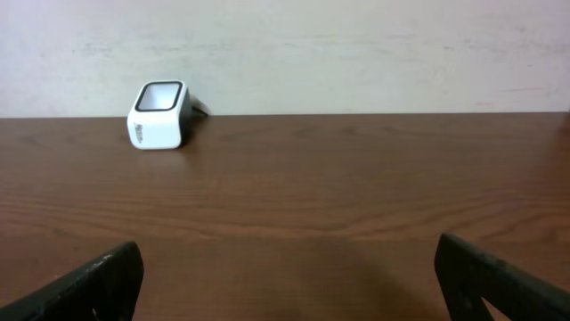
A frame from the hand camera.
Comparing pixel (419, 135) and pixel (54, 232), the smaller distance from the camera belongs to pixel (54, 232).
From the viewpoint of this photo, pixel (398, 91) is five hundred seventy-five millimetres away.
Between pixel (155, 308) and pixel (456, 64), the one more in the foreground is pixel (155, 308).
